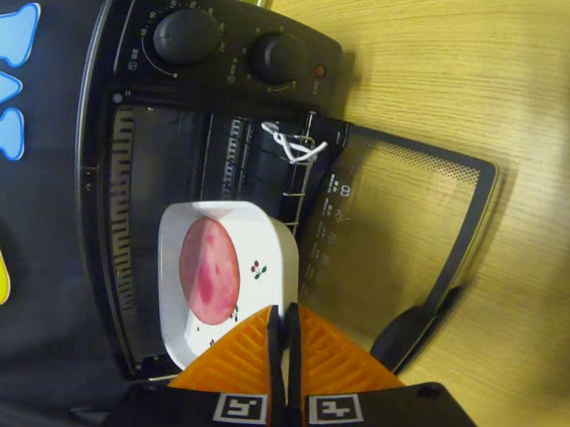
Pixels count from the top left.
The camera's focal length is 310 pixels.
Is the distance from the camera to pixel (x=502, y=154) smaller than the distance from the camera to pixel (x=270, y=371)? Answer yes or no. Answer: no
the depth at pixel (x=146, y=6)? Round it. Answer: Pixel (x=146, y=6) sits about 12 cm away.
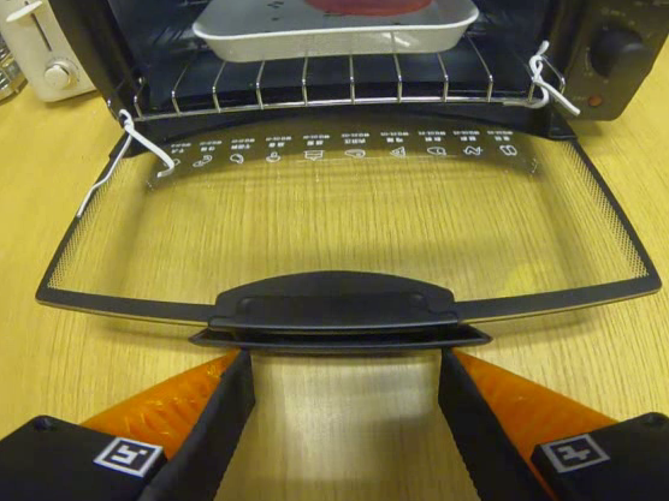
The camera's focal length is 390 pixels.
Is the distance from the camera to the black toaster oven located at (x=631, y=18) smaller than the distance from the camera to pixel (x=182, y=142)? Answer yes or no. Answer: yes
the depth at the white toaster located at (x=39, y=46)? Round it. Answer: The white toaster located at (x=39, y=46) sits about 21 cm away.
